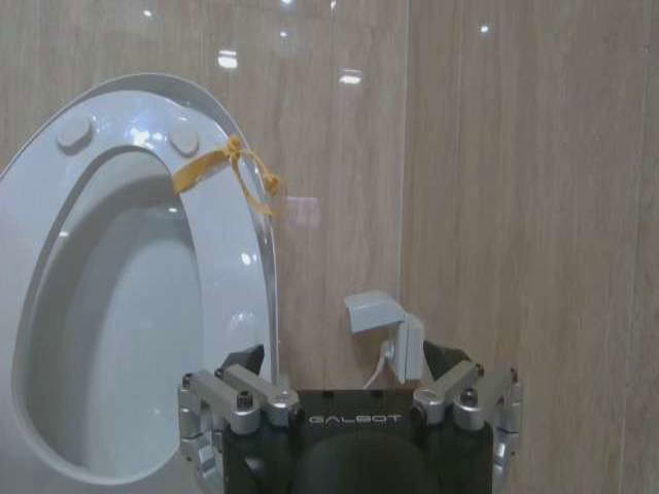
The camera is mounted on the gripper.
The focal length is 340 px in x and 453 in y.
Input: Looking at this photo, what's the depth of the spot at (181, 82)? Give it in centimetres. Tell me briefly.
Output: About 50.1 cm.
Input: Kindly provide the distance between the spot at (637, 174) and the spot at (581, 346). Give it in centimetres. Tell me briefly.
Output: About 14.1 cm, straight-line.
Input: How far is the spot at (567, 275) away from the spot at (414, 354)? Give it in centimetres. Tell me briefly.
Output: Just about 33.0 cm.
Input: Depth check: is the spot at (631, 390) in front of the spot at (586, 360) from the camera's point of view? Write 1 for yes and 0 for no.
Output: 1
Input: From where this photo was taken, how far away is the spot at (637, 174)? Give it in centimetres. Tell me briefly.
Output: Estimated at 30.4 cm.
